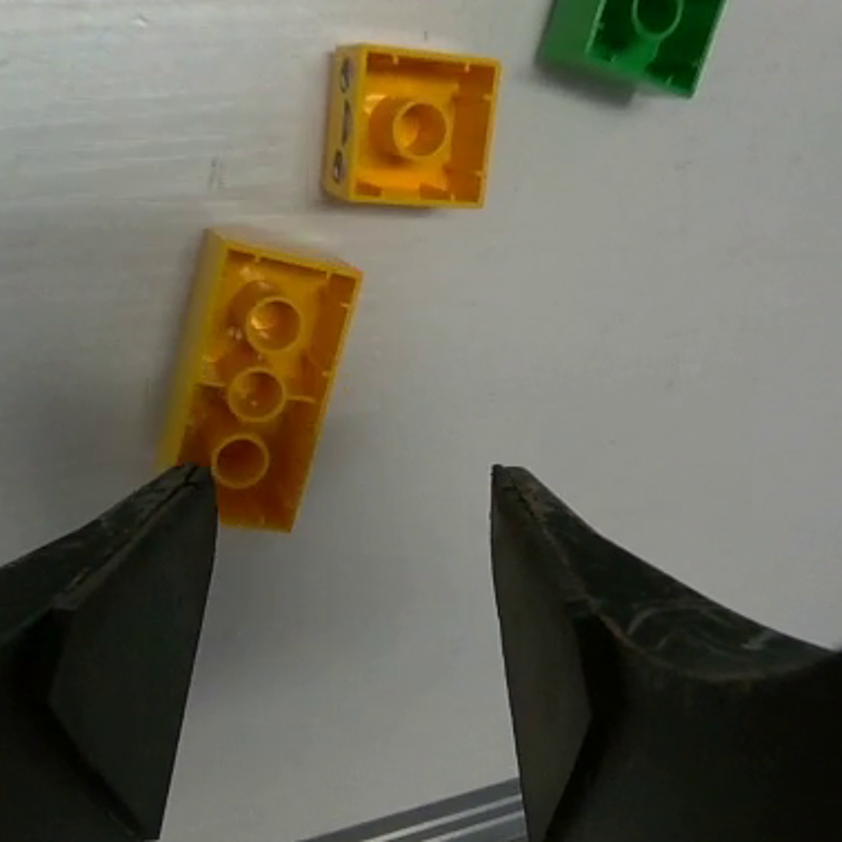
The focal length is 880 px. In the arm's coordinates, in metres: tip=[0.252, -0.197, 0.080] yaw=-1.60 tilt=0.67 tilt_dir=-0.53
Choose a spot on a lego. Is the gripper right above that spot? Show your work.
Lego: at (272, 305)
Where the gripper would land: (278, 396)
Gap right in the image ≈ 0.000 m
Gap up in the image ≈ 0.020 m
Image right, in the arm's axes = (cos(yaw), sin(yaw)) = (cos(-1.60), sin(-1.60)) = (-0.029, -1.000)
Image up, in the arm's axes = (-sin(yaw), cos(yaw)) = (1.000, -0.029)
Move = gap right × image right + gap up × image up = 0.000 × (-0.029, -1.000) + 0.020 × (1.000, -0.029) = (0.020, -0.001) m
New position = tip + move = (0.252, -0.197) + (0.020, -0.001) = (0.272, -0.198) m
Length of the move = √(0.020² + (-0.001)²) = 0.02002 m
Lined up (within 0.02 m)? 0.02002 ≥ 0.02, so no
